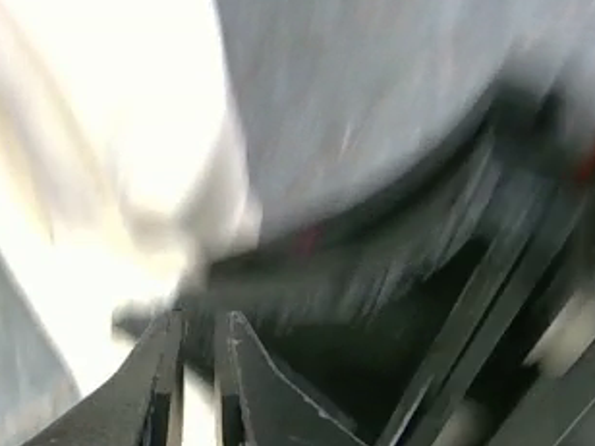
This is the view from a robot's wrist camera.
The surface at (180, 97) lies at roughly 22.4 cm from the camera.
Looking at the surface at (116, 45) and the surface at (489, 410), the camera sits closer to the surface at (489, 410).
The surface at (199, 97) lies at roughly 23.0 cm from the camera.
Seen from the camera, the surface at (466, 439) lies at a depth of 16.2 cm.
Seen from the camera, the surface at (271, 273) lies at a depth of 18.6 cm.
As the crow flies, the surface at (271, 273) to the surface at (180, 97) is 6.9 cm.
Measured from the camera, the surface at (252, 307) is 17.7 cm away.
